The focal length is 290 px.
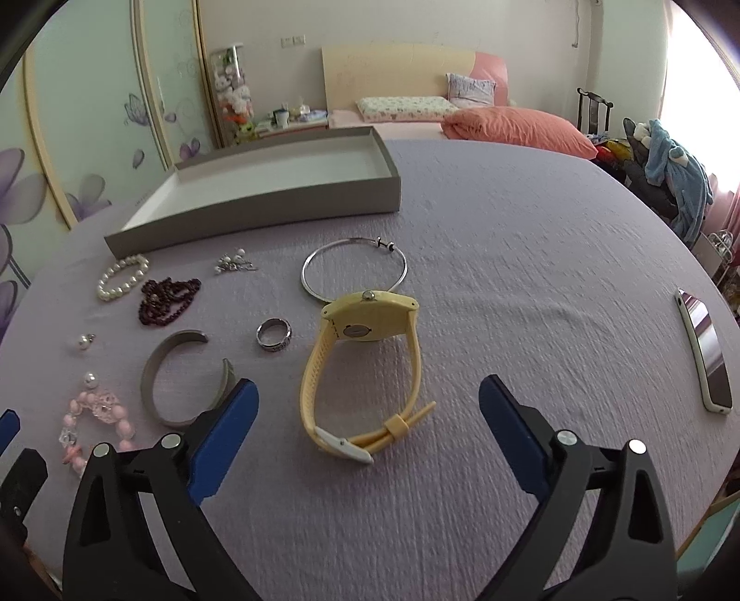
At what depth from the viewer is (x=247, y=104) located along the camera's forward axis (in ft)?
5.059

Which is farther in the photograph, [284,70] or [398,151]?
[284,70]

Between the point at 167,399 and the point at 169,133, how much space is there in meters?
1.684

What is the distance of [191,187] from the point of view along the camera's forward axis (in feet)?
1.101

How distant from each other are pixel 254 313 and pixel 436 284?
12.1cm

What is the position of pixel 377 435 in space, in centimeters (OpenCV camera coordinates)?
(0.3, 5.3, 10.4)

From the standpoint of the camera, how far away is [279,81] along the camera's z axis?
1.572m

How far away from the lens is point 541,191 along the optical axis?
290 mm

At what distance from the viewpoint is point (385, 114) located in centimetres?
149.7

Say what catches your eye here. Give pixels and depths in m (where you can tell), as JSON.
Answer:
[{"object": "small silver charm", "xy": [234, 263], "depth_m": 0.209}, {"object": "phone", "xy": [706, 352]}, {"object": "grey tray", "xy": [259, 207], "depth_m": 0.223}, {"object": "yellow watch", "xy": [366, 365], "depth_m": 0.148}, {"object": "grey cuff", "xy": [178, 375], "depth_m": 0.143}, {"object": "ring", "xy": [274, 334]}]

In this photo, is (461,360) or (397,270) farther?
(397,270)

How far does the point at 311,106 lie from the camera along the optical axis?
1.770 metres

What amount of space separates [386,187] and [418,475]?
0.208 meters

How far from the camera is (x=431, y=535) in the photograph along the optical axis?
8.9 cm

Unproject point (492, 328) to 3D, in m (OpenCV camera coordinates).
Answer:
(0.074, 0.017, 0.159)

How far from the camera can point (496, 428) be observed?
8.9 centimetres

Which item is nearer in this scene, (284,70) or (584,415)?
(584,415)

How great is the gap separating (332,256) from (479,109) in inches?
53.82
